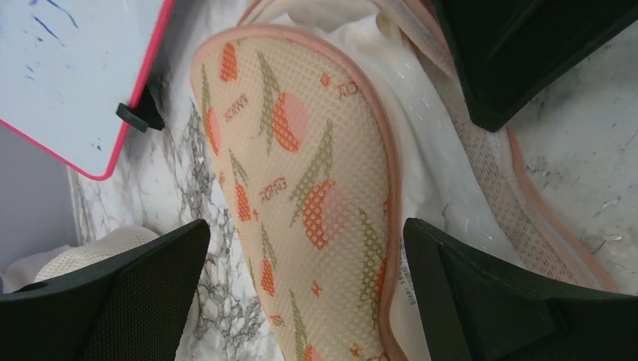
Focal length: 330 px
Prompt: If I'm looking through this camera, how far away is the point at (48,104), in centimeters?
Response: Depth: 32.0 cm.

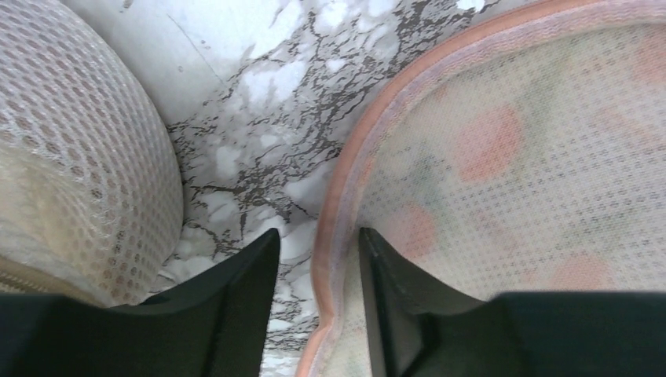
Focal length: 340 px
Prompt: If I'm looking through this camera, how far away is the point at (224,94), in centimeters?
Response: Depth: 13.9 cm.

